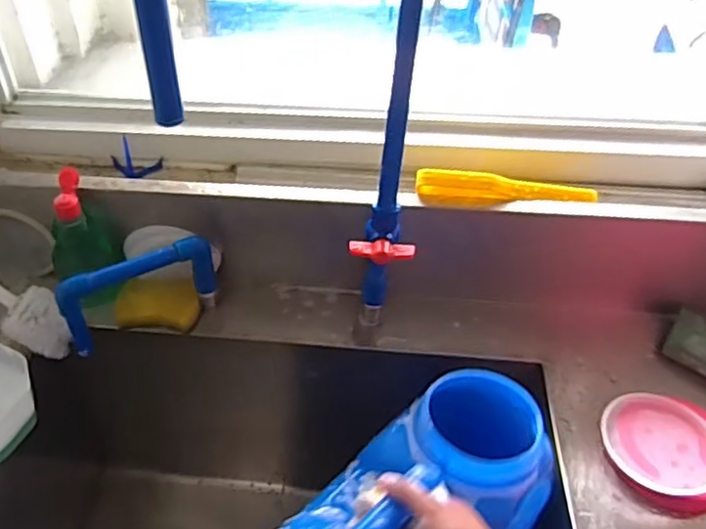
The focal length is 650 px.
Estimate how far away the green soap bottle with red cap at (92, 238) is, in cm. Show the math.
Opposite edges: (65, 168), (106, 307)
Real span parallel to the image plane ≈ 17.8 cm
Span in the image = sqrt((106 - 65)^2 + (307 - 168)^2) = 145 px
Distance from the camera = focal length * real span / span in the image = 650 * 17.8 / 145 = 79.8 cm
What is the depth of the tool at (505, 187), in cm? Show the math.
Opposite edges: (414, 185), (598, 199)
Real span parallel to the image plane ≈ 20.3 cm
Span in the image = sqrt((598 - 414)^2 + (199 - 185)^2) = 185 px
Distance from the camera = focal length * real span / span in the image = 650 * 20.3 / 185 = 71.3 cm
